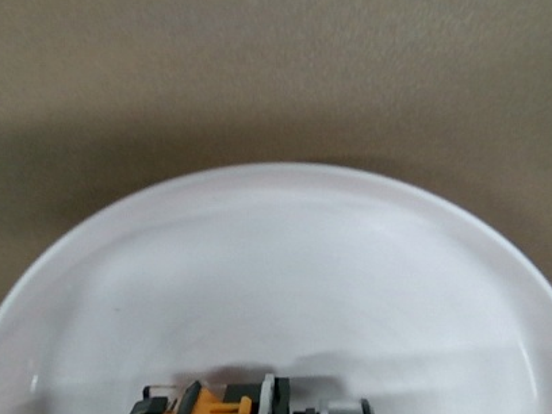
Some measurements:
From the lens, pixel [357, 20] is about 13.5 cm away.
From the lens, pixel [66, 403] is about 15.0 cm away.
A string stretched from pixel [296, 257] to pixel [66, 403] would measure 8.1 cm.
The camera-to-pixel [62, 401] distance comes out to 15.0 cm.
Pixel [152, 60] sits 13.7 cm from the camera.
